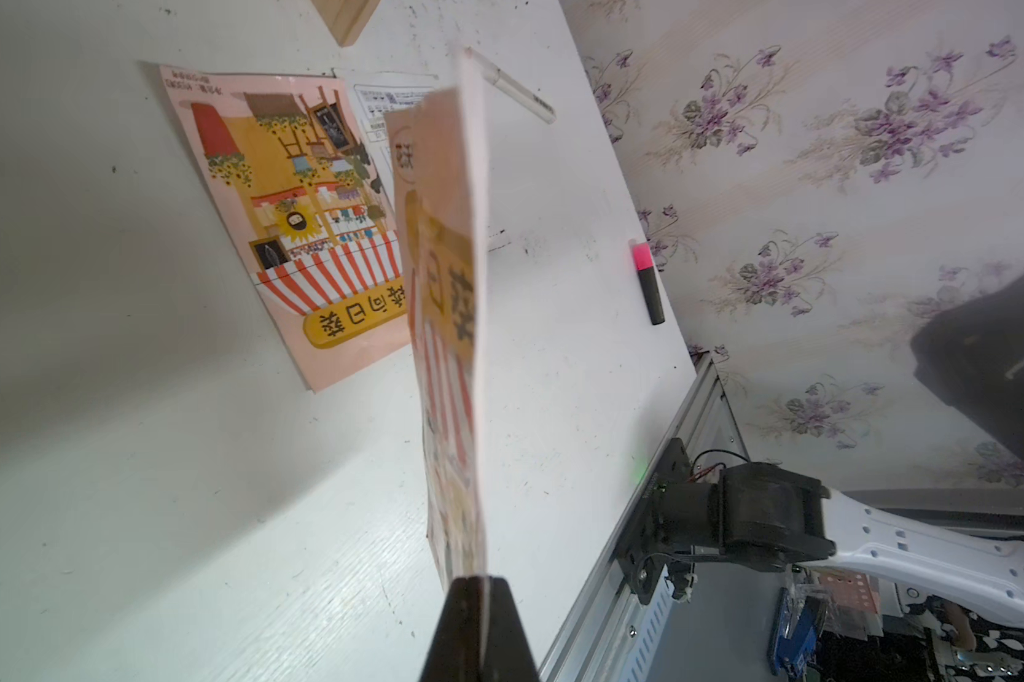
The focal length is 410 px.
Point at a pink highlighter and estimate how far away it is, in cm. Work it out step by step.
Pixel: (642, 254)
Opposite edges: (639, 244), (660, 323)
Size in the image = √((660 − 639)² + (323 − 244)²) = 82 px
Real size ≈ 10.6 cm
Depth = focal length × real size / size in the image = 410 × 10.6 / 82 = 53.0 cm
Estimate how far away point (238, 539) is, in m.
0.20
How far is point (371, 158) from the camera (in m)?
0.30
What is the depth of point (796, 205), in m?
0.57
